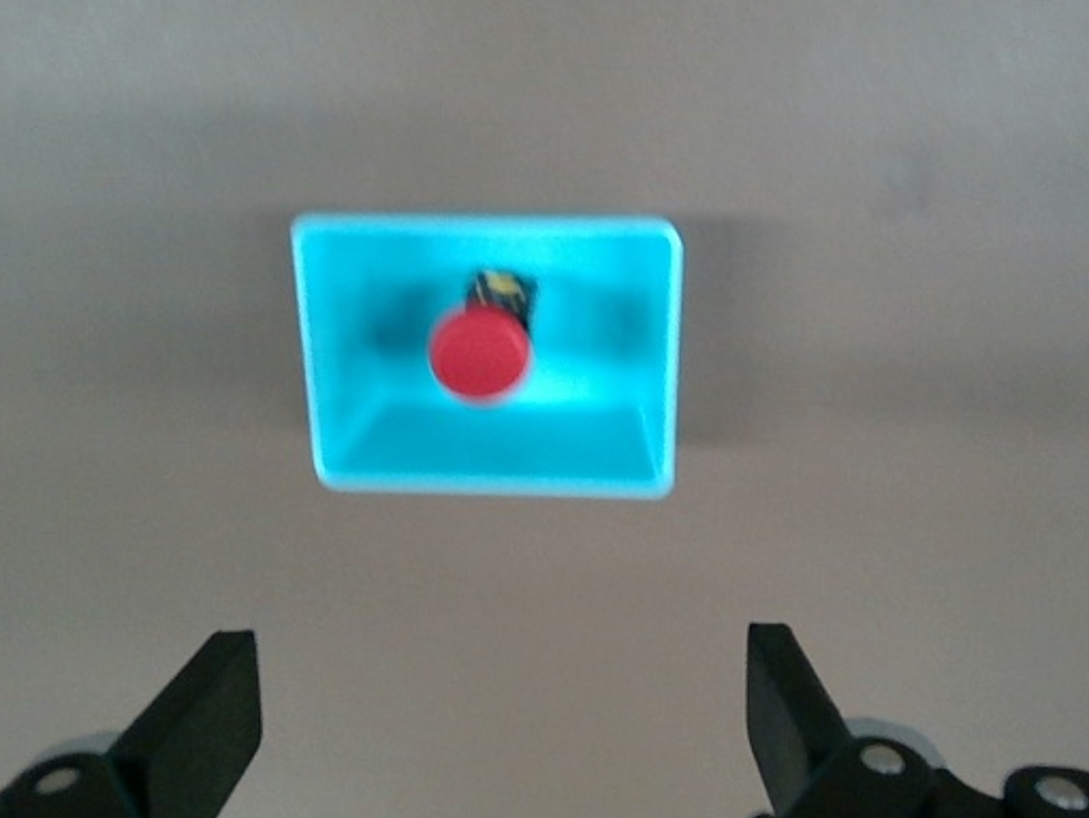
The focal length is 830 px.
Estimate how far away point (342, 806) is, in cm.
47.3
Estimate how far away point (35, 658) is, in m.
0.455
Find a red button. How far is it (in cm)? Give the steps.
Position in the image: (479, 344)
Endpoints: (436, 375), (523, 331)
Apparent size = sqrt((523 - 436)^2 + (375 - 331)^2) = 97 px
True size ≈ 3.7 cm
Distance from the camera = focal length * true size / apparent size = 830 * 3.7 / 97 = 31.7 cm
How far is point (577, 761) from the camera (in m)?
0.456
